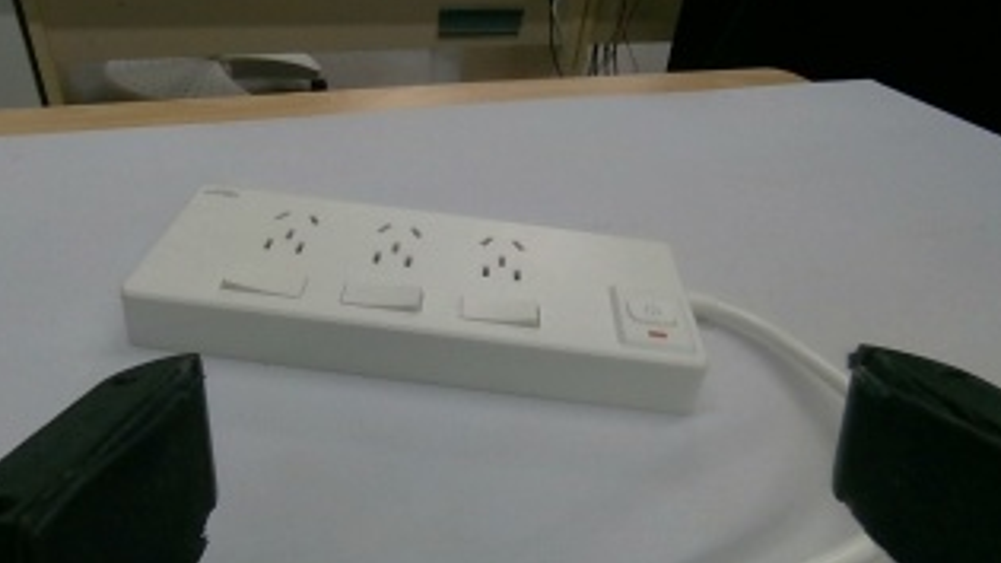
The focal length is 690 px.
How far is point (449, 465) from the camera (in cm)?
23.1
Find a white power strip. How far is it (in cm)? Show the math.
Location: (373, 291)
Edge pixels: (144, 261), (693, 330)
Span in pixels = √((693 - 144)² + (330 - 261)²) = 553 px
Real span ≈ 21.0 cm
Depth = focal length × real span / span in pixels = 690 × 21.0 / 553 = 26.2 cm
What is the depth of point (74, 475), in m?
0.065
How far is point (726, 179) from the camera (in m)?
0.436
